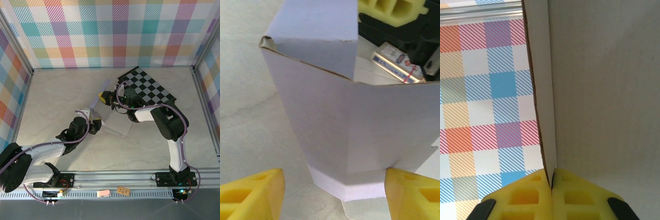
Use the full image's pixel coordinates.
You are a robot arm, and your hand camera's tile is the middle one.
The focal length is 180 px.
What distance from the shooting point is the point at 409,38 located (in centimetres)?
11.0

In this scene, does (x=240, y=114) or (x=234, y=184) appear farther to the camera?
(x=240, y=114)

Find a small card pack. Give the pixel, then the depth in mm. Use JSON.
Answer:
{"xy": [397, 62], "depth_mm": 311}

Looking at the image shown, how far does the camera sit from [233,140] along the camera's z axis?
184 mm

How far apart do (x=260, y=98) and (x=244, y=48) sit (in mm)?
93

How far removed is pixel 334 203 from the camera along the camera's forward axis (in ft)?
0.57

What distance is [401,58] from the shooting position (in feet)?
1.05

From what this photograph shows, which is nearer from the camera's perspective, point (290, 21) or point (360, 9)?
point (290, 21)

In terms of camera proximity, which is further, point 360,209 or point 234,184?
point 360,209

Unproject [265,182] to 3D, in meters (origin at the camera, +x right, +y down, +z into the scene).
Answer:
(-0.027, 0.030, 0.074)

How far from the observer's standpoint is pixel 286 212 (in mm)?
160

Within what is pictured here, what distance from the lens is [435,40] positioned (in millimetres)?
106

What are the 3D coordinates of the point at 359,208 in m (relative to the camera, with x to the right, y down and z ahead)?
(0.029, 0.098, 0.177)

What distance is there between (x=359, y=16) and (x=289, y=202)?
0.536 ft

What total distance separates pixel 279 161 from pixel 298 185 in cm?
3.0

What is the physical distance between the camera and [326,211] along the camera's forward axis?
0.17 meters

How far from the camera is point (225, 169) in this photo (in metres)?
0.17

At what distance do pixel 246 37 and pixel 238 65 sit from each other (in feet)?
0.20
